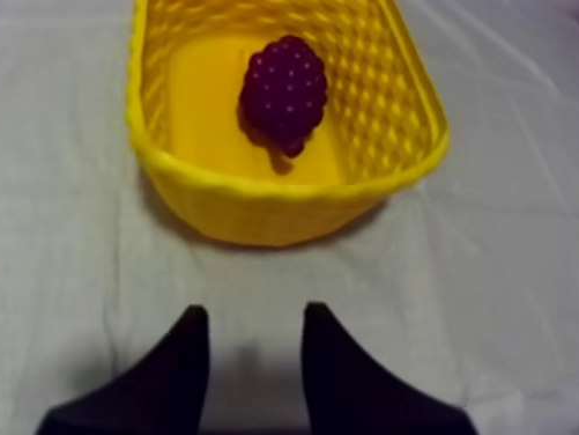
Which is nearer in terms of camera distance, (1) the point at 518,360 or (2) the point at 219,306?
(2) the point at 219,306

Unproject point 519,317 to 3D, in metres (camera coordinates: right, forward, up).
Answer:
(0.190, 0.330, -0.082)

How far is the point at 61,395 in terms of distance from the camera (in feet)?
0.740

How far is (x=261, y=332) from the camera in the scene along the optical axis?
10.81 inches

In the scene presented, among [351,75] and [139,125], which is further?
[351,75]

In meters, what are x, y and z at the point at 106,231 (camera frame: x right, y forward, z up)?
(-0.118, 0.274, -0.009)

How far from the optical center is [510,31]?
1.651 feet

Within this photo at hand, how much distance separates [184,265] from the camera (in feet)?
0.917

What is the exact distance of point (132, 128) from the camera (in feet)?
0.630

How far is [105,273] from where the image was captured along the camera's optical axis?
263 millimetres

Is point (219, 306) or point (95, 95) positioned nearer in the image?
point (219, 306)

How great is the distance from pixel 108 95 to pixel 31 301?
164 mm

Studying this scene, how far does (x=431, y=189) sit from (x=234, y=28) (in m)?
0.213

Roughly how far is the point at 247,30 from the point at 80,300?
255mm

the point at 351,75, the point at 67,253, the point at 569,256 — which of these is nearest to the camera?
the point at 67,253

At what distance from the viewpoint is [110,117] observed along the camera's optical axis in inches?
12.13

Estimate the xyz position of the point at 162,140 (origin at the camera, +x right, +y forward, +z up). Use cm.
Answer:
(-8.3, 28.5, 5.1)

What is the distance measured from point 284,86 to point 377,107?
67 mm

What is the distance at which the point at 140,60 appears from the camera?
8.08 inches

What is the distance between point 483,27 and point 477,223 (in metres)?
0.286

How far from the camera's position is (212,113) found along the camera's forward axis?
0.329 metres

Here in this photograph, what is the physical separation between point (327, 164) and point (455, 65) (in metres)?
0.216

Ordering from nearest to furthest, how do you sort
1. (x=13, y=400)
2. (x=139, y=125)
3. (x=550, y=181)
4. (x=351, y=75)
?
(x=139, y=125)
(x=13, y=400)
(x=351, y=75)
(x=550, y=181)
